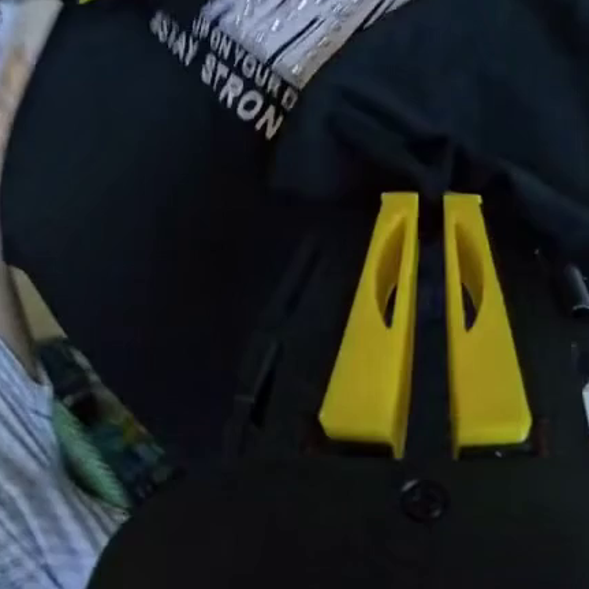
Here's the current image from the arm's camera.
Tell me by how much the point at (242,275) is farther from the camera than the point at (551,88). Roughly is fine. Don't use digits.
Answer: Eleven centimetres.
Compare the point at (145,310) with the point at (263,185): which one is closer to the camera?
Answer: The point at (263,185).
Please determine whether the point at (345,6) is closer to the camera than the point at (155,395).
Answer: Yes.
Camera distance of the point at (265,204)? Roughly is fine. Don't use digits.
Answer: Twenty-three centimetres.
